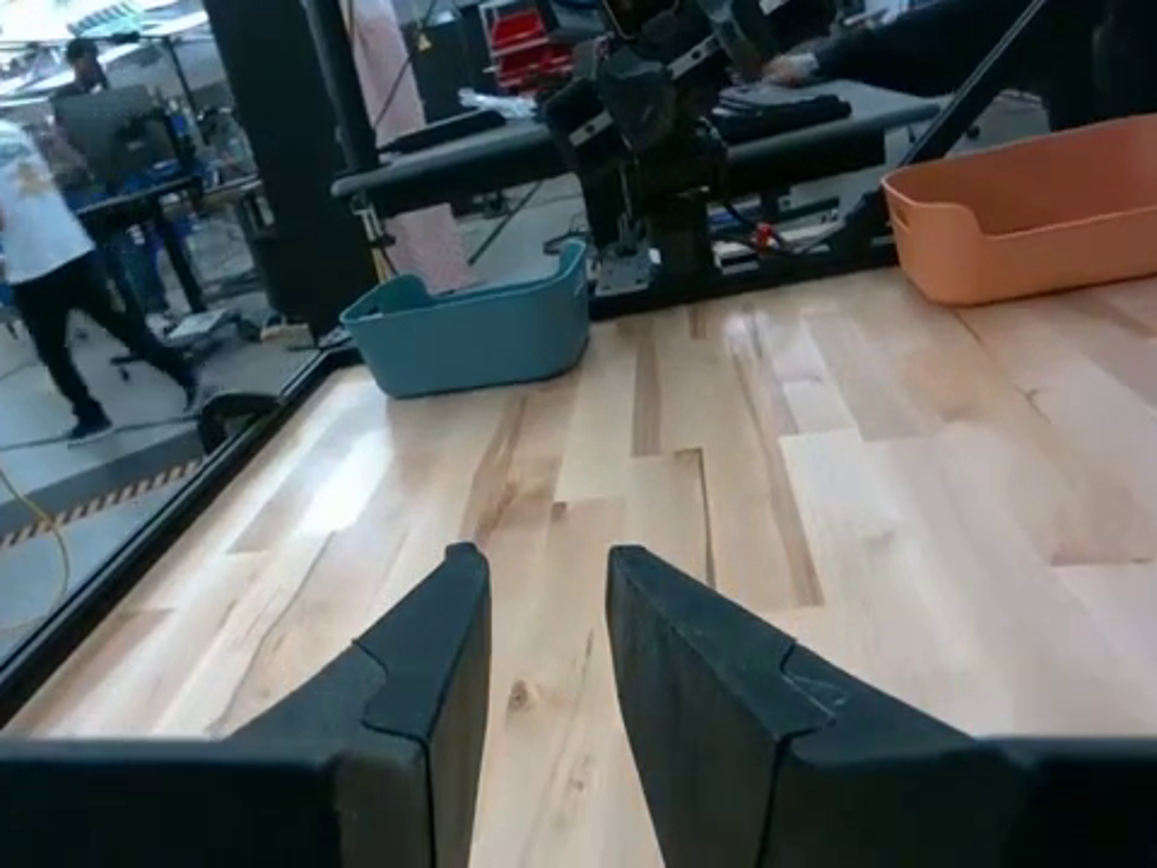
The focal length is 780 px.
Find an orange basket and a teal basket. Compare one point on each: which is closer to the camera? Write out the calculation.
Orange basket: pixel (1069, 237), depth ~ 50.7 cm
Teal basket: pixel (497, 336), depth ~ 61.6 cm
Comparison: 50.7 < 61.6
Closer to the camera: orange basket
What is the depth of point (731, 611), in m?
0.08
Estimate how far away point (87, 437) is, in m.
3.81
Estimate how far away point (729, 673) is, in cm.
6.8
